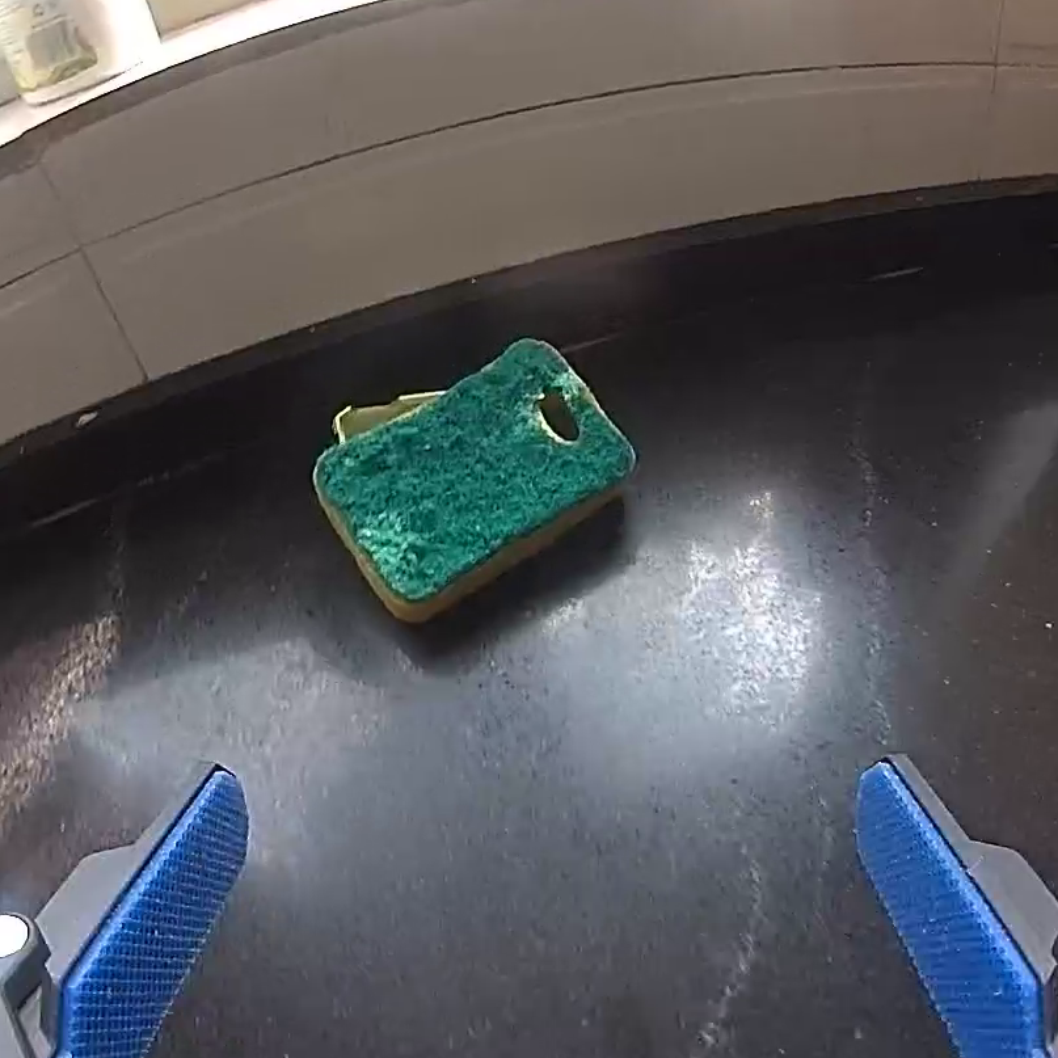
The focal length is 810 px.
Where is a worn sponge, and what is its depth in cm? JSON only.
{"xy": [476, 497], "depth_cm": 26.7}
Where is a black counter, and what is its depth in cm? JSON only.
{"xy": [542, 1008], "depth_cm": 19.4}
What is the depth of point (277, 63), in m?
0.245
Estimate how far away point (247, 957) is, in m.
0.208
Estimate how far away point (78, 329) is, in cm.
29.5
